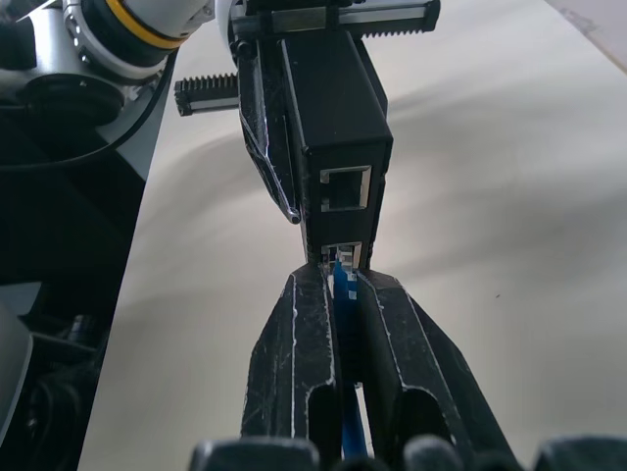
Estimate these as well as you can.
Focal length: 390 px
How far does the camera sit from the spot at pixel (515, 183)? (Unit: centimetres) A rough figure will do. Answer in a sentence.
Measured from the camera, the spot at pixel (515, 183) is 22 cm away.
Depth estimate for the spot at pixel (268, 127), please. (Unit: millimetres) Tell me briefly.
The spot at pixel (268, 127) sits 106 mm from the camera.
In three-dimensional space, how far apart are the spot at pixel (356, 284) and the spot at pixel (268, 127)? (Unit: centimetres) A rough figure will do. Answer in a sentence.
The straight-line distance between the spot at pixel (356, 284) and the spot at pixel (268, 127) is 5 cm.
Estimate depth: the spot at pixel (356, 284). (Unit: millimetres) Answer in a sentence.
Seen from the camera, the spot at pixel (356, 284) lies at a depth of 85 mm.
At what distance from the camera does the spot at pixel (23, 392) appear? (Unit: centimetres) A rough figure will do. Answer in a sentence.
The range from the camera to the spot at pixel (23, 392) is 27 cm.
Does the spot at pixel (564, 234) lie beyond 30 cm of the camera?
no
